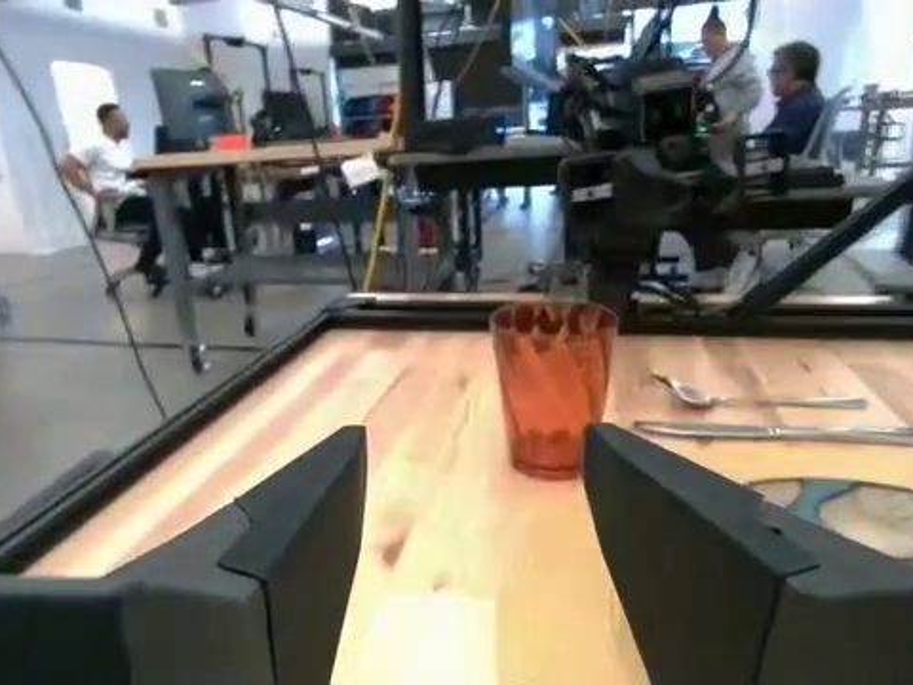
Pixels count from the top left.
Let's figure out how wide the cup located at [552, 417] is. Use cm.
7.3

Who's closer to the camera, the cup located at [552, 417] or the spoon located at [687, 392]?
cup

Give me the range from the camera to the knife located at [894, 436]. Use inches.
18.5

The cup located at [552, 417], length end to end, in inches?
5.2

